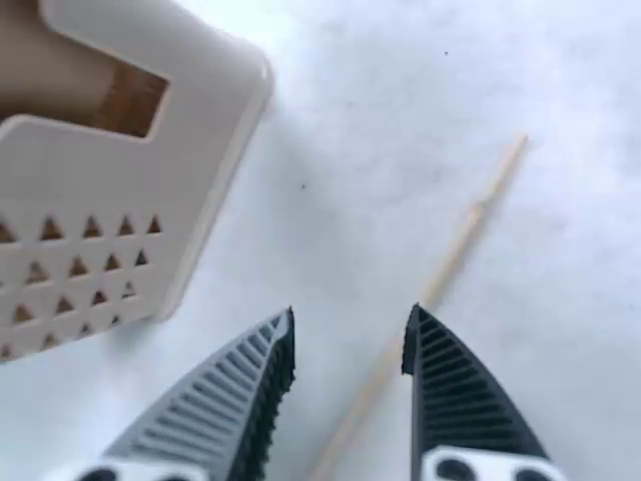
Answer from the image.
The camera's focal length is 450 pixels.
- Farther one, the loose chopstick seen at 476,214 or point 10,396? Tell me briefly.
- The farther one is point 10,396.
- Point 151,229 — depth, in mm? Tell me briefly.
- Roughly 186 millimetres from the viewpoint.
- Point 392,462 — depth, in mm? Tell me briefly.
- Estimated at 191 millimetres.
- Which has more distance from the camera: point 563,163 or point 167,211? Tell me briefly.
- Probably point 167,211.
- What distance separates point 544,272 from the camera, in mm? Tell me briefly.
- Approximately 165 millimetres.
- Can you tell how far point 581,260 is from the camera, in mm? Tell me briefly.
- Close to 161 millimetres.
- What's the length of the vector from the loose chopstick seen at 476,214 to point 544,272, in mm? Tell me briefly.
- Best guess: 31 millimetres.
